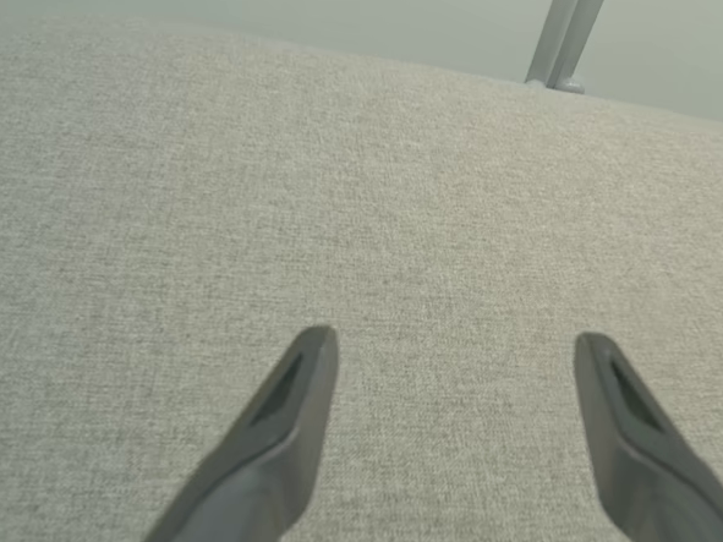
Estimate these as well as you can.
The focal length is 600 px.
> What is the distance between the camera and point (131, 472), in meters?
0.154 m
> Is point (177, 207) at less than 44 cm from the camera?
yes
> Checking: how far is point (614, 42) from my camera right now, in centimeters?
66.2 cm
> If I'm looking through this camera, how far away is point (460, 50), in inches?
25.4 in
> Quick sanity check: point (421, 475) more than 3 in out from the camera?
yes
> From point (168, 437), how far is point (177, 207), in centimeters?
9.3 cm
